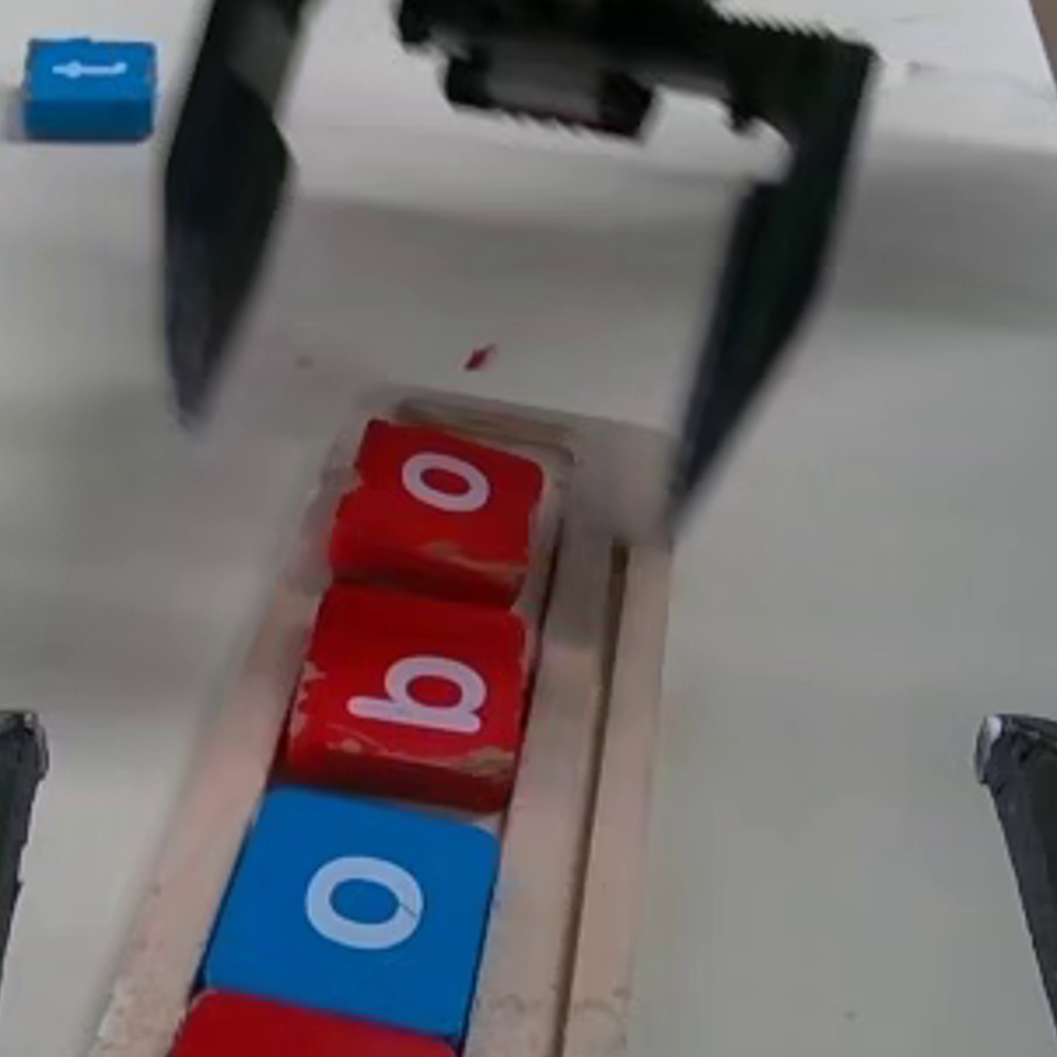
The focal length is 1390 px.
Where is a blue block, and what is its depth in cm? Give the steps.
Pixel: (355, 911)
Opposite edges: (233, 880), (486, 936)
Span in pixels = √((486 − 233)² + (936 − 880)²) = 259 px
Real span ≈ 2.9 cm
Depth = focal length × real span ÷ span in pixels = 1390 × 2.9 ÷ 259 = 15.6 cm
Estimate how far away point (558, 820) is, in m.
0.175
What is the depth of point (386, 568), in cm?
19.9
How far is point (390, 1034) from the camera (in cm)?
14.4
